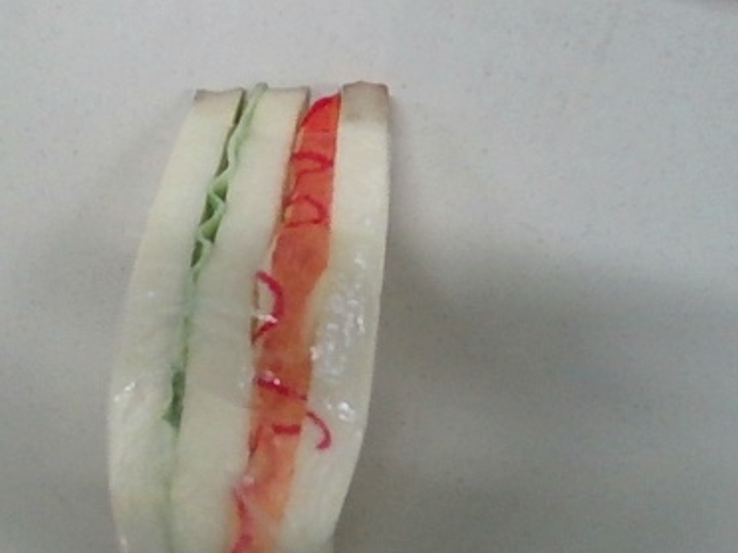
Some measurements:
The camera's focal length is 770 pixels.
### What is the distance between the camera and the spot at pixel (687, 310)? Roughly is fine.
8 inches

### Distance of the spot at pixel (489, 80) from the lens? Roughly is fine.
7 inches

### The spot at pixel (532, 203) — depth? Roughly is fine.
8 inches

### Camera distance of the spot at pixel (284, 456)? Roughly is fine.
5 inches

